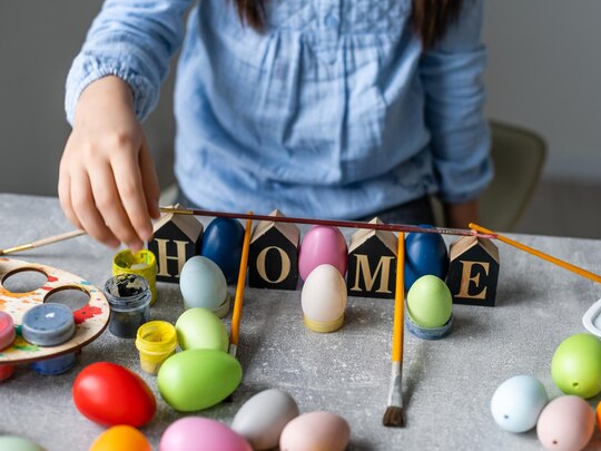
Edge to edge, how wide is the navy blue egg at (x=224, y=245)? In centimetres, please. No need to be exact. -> Maybe 4 centimetres.
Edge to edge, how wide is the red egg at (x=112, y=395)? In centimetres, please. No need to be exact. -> Maybe 5 centimetres.
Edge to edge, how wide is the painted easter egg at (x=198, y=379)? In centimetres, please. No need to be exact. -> Maybe 5 centimetres.
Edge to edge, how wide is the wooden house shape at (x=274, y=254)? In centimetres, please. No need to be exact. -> Maybe 4 centimetres.
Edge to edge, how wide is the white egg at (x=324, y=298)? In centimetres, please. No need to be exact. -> Maybe 4 centimetres.
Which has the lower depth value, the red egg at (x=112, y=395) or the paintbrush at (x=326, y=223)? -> The red egg is closer.
